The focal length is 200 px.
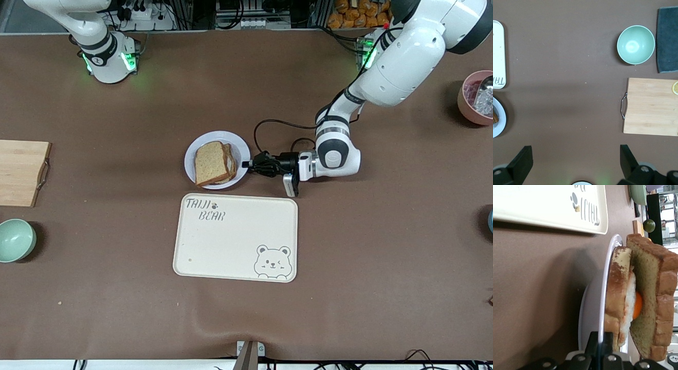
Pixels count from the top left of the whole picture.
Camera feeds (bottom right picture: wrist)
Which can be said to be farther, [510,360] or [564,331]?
[564,331]

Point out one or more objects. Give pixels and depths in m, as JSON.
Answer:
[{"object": "fried egg", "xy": [637, 305], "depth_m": 0.209}]

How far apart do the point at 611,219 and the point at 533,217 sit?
292 mm

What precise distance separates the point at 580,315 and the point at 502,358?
0.276 feet

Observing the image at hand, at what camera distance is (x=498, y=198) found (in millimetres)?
126

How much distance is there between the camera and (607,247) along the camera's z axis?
367 millimetres

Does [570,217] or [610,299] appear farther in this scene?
[570,217]

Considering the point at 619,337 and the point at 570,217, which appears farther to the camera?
the point at 570,217

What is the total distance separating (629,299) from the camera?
0.186m

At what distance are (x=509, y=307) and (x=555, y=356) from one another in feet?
0.231

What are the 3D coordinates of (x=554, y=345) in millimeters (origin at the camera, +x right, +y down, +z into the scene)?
(-26, 58, 176)

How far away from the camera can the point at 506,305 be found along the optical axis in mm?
129

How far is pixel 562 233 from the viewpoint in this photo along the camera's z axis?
205 millimetres

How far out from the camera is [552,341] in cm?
17.4

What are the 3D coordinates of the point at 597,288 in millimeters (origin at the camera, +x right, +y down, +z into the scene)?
(11, 10, 183)

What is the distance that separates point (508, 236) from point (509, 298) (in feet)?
0.129

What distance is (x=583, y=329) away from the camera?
18.5 centimetres

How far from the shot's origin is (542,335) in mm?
162
